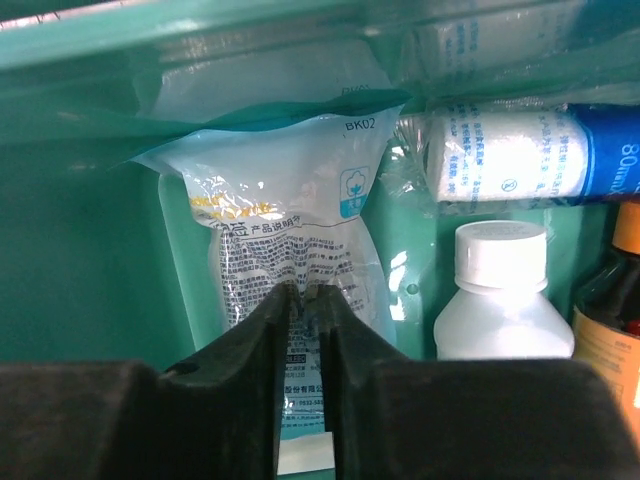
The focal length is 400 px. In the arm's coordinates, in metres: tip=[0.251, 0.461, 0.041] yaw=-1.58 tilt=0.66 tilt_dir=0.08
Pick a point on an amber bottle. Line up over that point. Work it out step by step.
Amber bottle: pixel (612, 309)
Going straight down, the gripper lands at: (303, 290)
Error right in the image ≈ 0.104 m
Error up in the image ≈ 0.000 m
Image right, in the arm's axes = (cos(yaw), sin(yaw)) = (cos(-1.58), sin(-1.58)) = (-0.009, -1.000)
Image up, in the arm's axes = (-sin(yaw), cos(yaw)) = (1.000, -0.009)
Move = error right × image right + error up × image up = 0.104 × (-0.009, -1.000) + 0.000 × (1.000, -0.009) = (-0.001, -0.104) m
New position = tip + move = (0.251, 0.461) + (-0.001, -0.104) = (0.250, 0.357) m
Distance to move = √((-0.001)² + (-0.104)²) = 0.104 m
Lined up before the move (within 0.02 m)? 0.104 ≥ 0.02, so no
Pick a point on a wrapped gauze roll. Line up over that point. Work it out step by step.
Wrapped gauze roll: pixel (500, 155)
Going straight down, the gripper lands at: (303, 290)
Error right in the image ≈ 0.064 m
Error up in the image ≈ 0.050 m
Image right, in the arm's axes = (cos(yaw), sin(yaw)) = (cos(-1.58), sin(-1.58)) = (-0.009, -1.000)
Image up, in the arm's axes = (-sin(yaw), cos(yaw)) = (1.000, -0.009)
Move = error right × image right + error up × image up = 0.064 × (-0.009, -1.000) + 0.050 × (1.000, -0.009) = (0.049, -0.064) m
New position = tip + move = (0.251, 0.461) + (0.049, -0.064) = (0.300, 0.397) m
Distance to move = √(0.049² + (-0.064)²) = 0.081 m
Lined up before the move (within 0.02 m)? 0.081 ≥ 0.02, so no
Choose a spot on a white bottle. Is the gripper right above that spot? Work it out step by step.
White bottle: pixel (500, 295)
Going straight down, the gripper lands at: (303, 290)
Error right in the image ≈ 0.064 m
Error up in the image ≈ 0.007 m
Image right, in the arm's axes = (cos(yaw), sin(yaw)) = (cos(-1.58), sin(-1.58)) = (-0.009, -1.000)
Image up, in the arm's axes = (-sin(yaw), cos(yaw)) = (1.000, -0.009)
Move = error right × image right + error up × image up = 0.064 × (-0.009, -1.000) + 0.007 × (1.000, -0.009) = (0.006, -0.064) m
New position = tip + move = (0.251, 0.461) + (0.006, -0.064) = (0.257, 0.397) m
Distance to move = √(0.006² + (-0.064)²) = 0.064 m
Lined up (within 0.02 m)? 0.064 ≥ 0.02, so no
